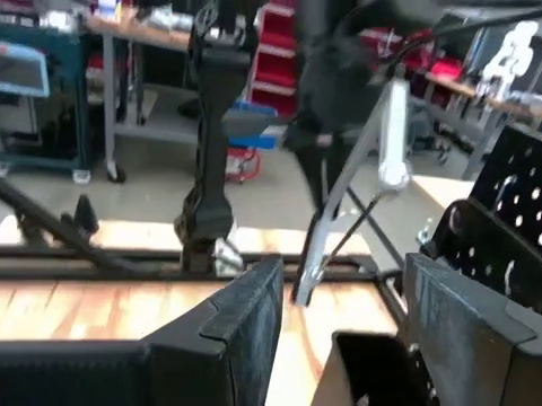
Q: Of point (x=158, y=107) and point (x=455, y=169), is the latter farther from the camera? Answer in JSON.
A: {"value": true}
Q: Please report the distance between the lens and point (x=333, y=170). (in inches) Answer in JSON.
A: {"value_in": 12.7}
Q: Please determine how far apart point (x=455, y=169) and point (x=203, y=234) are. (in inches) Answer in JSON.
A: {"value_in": 147.1}
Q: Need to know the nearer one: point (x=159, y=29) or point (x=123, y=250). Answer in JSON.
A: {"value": "point (x=123, y=250)"}
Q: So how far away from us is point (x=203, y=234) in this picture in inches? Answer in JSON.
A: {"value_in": 24.6}
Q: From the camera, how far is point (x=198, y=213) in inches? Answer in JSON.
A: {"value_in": 23.8}
